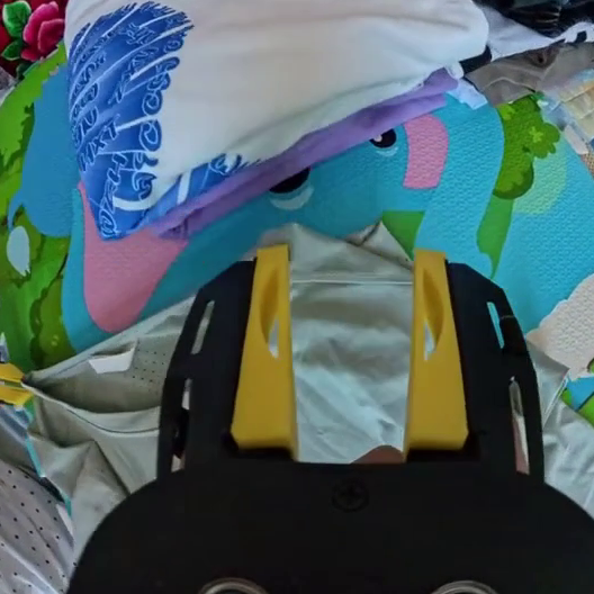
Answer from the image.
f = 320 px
From the viewpoint of this photo, pixel [165, 311] is 12.5 inches away.
When pixel [99, 277] and pixel [213, 452] are compared by camera distance, the farther is pixel [99, 277].
Pixel [116, 387] sits 12.6 inches from the camera.
From the lens, pixel [343, 215] is about 12.8 inches away.
The camera sees pixel [98, 126] at a depth of 8.0 inches.
In the real scene, pixel [98, 126] and pixel [343, 215] are separated by 9.7 inches, point to point.
The camera is separated from pixel [404, 71] by 8.4 inches.
